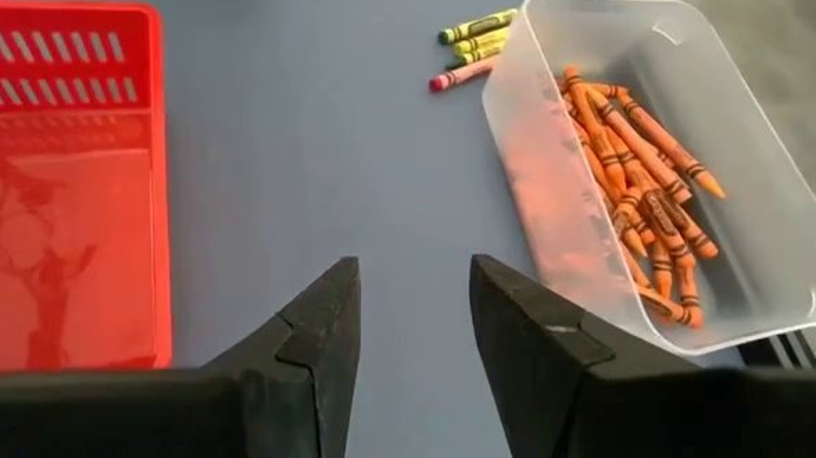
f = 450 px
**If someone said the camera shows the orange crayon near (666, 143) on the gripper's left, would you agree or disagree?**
Disagree.

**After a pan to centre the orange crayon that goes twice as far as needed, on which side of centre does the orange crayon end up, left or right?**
Left.

